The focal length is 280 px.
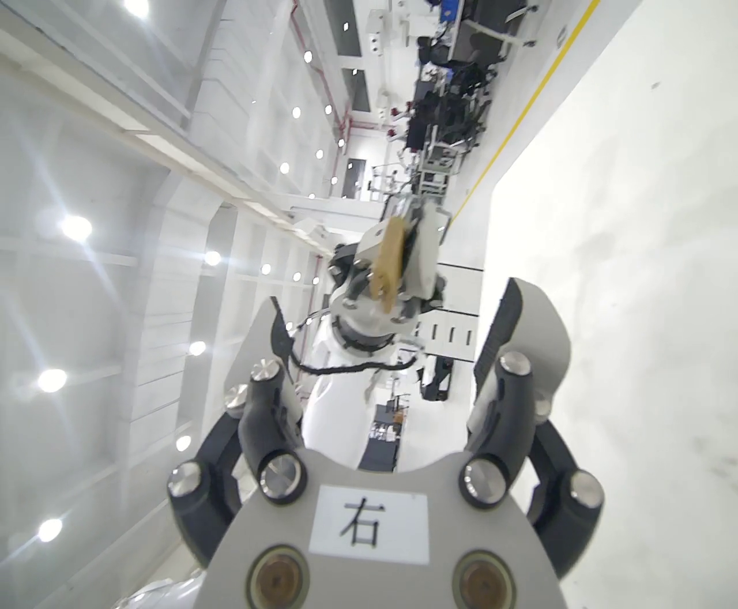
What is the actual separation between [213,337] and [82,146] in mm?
2704

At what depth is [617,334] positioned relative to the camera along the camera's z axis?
0.220 metres

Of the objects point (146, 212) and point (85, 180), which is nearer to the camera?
point (85, 180)

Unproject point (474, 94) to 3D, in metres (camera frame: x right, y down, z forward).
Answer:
(1.531, -2.949, 4.121)

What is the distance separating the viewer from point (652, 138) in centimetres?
20.0

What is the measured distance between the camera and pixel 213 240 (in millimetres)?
4002

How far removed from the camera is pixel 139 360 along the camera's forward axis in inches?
117.46

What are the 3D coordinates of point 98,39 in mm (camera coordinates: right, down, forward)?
(-2416, -2174, 2050)

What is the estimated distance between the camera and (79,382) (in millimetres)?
2457

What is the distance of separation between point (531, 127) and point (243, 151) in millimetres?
3681

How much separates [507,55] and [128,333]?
214.15 inches

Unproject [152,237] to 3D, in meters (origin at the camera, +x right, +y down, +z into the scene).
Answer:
(-2.485, -0.573, 2.977)

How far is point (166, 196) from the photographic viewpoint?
3.009 metres

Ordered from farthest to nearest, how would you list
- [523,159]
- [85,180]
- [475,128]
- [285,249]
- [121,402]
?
[285,249]
[475,128]
[121,402]
[85,180]
[523,159]

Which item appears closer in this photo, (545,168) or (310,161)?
(545,168)

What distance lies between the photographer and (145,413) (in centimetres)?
314.2

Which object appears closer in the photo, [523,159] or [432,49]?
[523,159]

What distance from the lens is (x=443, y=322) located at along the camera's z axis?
2.093 meters

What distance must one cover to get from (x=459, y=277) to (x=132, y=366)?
3.608 meters

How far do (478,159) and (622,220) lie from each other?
433.9 cm

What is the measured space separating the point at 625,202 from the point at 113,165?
12.623 feet

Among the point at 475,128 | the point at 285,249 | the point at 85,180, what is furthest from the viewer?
the point at 285,249

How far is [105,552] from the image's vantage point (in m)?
2.712
